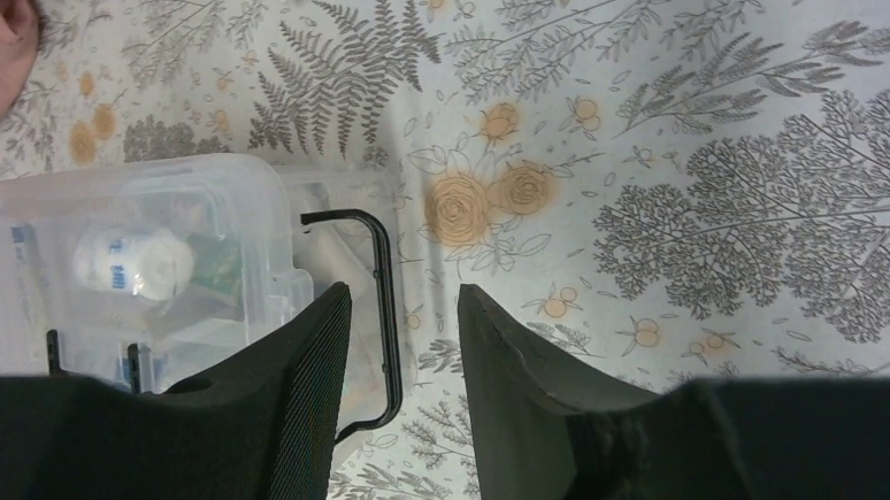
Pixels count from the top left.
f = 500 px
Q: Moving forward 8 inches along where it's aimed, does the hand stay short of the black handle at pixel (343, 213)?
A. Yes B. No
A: B
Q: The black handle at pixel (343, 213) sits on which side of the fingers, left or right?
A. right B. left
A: B
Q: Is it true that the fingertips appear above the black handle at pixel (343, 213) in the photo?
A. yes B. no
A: B
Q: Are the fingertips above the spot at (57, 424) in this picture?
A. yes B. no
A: A
